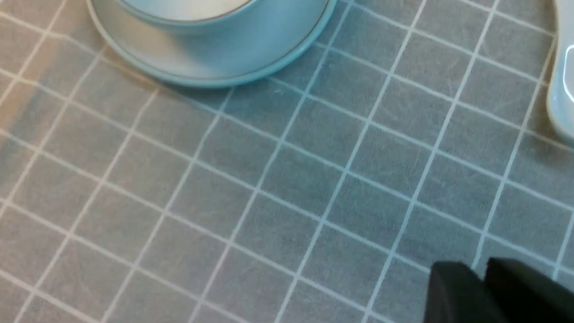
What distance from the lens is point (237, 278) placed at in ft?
1.09

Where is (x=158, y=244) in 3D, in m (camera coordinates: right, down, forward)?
(-0.084, 0.054, 0.338)

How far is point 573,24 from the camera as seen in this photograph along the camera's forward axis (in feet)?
1.21

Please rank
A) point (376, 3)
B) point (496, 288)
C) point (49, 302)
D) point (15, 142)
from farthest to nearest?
point (376, 3) > point (15, 142) > point (49, 302) > point (496, 288)

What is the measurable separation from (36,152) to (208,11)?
0.15m

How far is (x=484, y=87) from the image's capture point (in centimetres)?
36.7

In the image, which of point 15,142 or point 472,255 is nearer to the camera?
point 472,255

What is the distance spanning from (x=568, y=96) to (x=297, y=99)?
0.605 ft

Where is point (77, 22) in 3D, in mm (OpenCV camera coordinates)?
(-154, -102, 383)

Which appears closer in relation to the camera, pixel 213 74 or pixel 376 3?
pixel 213 74

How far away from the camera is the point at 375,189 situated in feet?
1.14

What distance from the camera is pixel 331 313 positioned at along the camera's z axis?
325mm

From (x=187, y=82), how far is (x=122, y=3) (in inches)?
2.49

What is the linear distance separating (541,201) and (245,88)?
0.21 metres

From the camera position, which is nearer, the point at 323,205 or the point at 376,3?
the point at 323,205

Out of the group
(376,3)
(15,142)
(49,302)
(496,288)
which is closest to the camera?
(496,288)

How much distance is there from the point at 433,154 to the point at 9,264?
0.29 m

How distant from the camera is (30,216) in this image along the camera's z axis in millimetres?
344

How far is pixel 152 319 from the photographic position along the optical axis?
1.067 ft

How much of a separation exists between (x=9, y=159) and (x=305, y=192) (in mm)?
204

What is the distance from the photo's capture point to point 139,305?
1.075ft

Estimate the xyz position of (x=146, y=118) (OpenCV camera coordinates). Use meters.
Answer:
(-0.099, -0.030, 0.362)

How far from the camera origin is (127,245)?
338 mm
